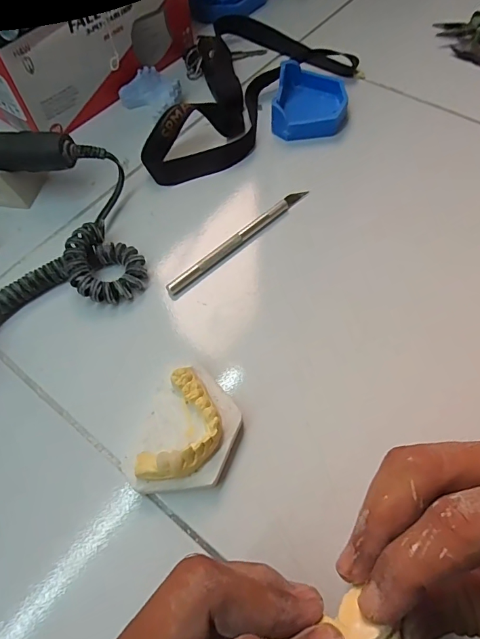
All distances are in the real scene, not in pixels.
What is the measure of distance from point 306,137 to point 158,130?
0.416 feet

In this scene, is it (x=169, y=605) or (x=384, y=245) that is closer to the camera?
(x=169, y=605)

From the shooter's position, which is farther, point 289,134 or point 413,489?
point 289,134

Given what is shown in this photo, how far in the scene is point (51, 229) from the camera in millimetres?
333

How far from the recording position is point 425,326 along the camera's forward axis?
0.47 metres

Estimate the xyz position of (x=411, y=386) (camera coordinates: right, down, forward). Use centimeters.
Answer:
(20.1, 7.8, 48.6)

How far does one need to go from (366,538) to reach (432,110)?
382 mm

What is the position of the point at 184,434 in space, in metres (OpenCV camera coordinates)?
(-0.031, 0.065, 0.234)

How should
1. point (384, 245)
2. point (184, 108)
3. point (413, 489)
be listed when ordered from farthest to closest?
1. point (384, 245)
2. point (184, 108)
3. point (413, 489)

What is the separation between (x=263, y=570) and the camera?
0.18m

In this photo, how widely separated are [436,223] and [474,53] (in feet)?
0.53

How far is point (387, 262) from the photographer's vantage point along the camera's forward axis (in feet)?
1.58

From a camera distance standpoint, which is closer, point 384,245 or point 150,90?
point 150,90

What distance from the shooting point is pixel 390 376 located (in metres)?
0.50

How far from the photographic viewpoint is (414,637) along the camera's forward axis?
0.510 feet

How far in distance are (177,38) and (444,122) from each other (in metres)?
0.27

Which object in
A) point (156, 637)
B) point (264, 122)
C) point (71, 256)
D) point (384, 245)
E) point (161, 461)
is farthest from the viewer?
point (384, 245)

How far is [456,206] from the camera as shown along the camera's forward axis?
16.22 inches

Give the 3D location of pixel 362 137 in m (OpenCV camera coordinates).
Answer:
(0.131, -0.194, 0.443)

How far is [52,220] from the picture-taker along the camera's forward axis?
1.106 feet

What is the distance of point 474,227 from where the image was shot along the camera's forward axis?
1.331ft

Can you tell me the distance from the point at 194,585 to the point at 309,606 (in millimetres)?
51
